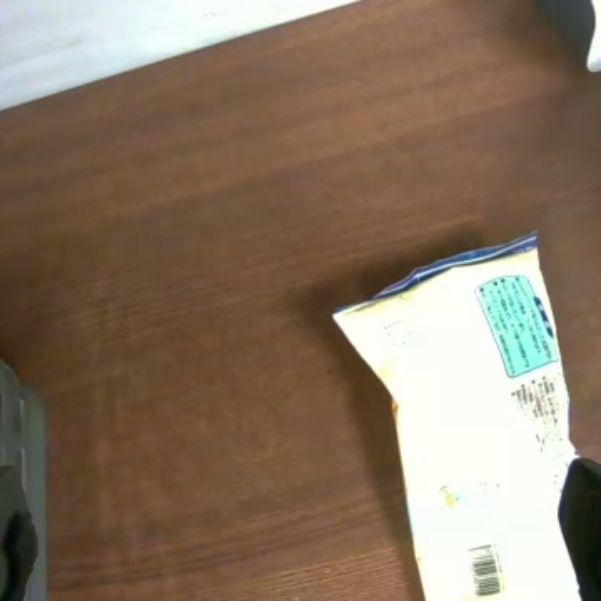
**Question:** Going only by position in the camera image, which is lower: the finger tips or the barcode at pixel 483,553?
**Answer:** The barcode at pixel 483,553 is lower in the camera image.

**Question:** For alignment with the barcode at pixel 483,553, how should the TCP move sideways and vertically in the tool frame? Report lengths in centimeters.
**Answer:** 10.6cm to the right and 19.0cm down to line up with the barcode at pixel 483,553.

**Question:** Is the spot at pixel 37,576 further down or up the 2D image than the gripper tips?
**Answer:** The spot at pixel 37,576 is further down in the 2D image.

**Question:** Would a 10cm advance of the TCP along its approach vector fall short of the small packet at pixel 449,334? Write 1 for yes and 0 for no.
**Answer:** 1

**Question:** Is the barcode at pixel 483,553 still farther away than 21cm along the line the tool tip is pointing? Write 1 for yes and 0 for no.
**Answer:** 0

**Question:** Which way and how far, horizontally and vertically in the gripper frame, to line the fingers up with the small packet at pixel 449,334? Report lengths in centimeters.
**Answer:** The in-plane displacement from the gripper axis to the small packet at pixel 449,334 amounts to 9.2cm to the right and 8.9cm down.

